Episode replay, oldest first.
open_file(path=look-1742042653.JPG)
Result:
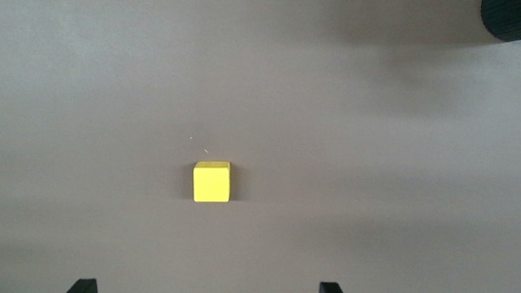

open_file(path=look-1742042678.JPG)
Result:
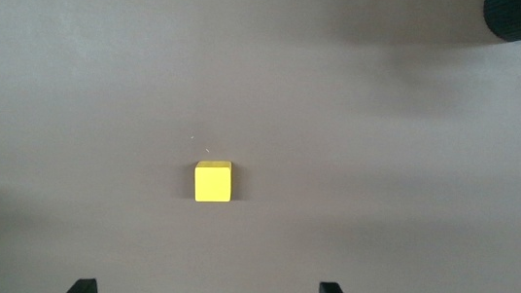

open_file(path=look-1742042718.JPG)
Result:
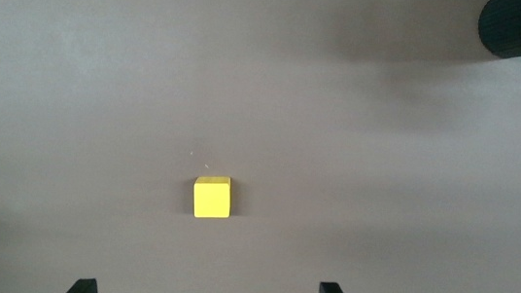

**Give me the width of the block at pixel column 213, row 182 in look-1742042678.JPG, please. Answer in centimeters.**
The block at pixel column 213, row 182 in look-1742042678.JPG: about 5.3 cm.

